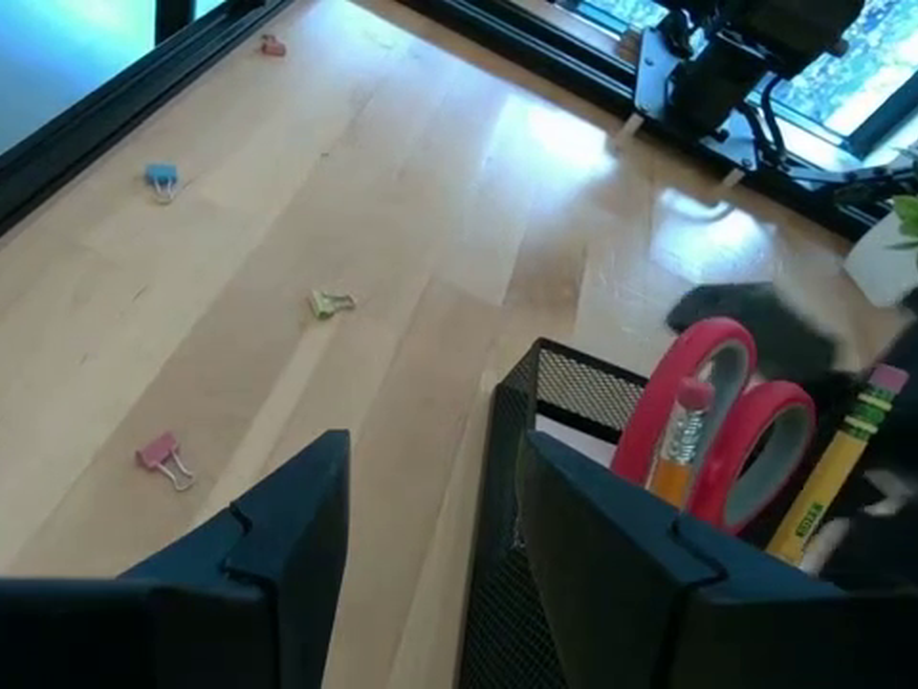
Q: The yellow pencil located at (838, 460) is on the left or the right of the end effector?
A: right
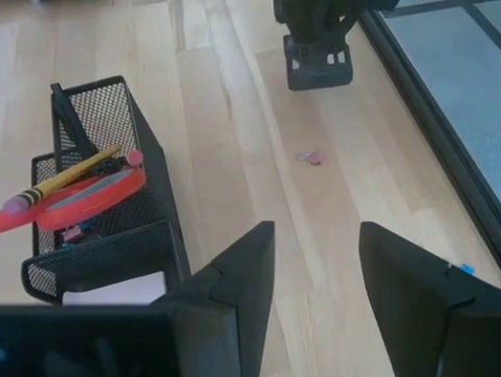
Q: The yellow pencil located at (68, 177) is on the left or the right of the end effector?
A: left
